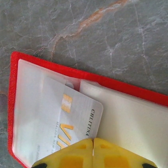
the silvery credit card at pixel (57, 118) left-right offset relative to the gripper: 2.5 cm to the left
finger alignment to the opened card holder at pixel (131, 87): 2.1 cm to the right, then 3.4 cm up
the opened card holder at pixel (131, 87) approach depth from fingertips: 1.1 cm
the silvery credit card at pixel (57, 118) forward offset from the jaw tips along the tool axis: 1.8 cm
